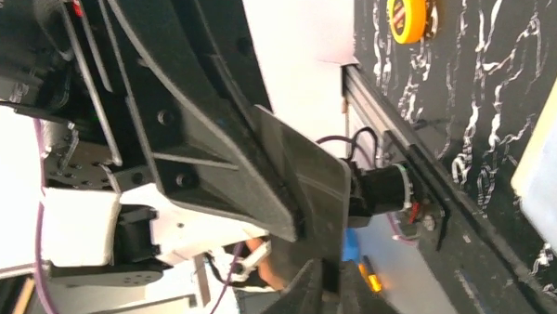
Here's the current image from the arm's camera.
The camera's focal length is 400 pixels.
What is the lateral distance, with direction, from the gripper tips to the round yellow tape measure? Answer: 80 millimetres right
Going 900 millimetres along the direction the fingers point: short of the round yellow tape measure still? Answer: nope
